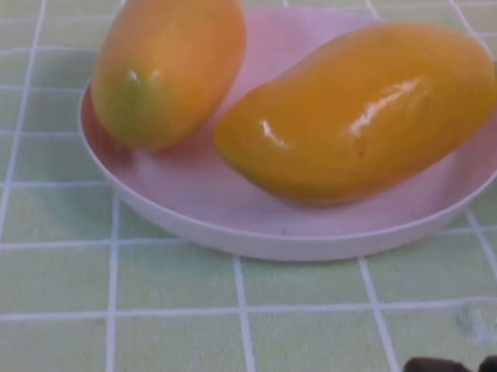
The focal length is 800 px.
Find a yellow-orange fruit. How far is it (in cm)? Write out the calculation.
Pixel: (171, 52)
Opposite edges: (112, 22), (226, 90)
Size in the image = sqrt((226 - 112)^2 + (90 - 22)^2) = 133 px
True size ≈ 5.6 cm
Distance from the camera = focal length * true size / size in the image = 800 * 5.6 / 133 = 33.7 cm
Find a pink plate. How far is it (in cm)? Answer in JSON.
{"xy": [180, 188], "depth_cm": 34.3}
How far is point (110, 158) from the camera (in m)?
0.352
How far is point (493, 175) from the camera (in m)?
0.308
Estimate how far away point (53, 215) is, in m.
0.336
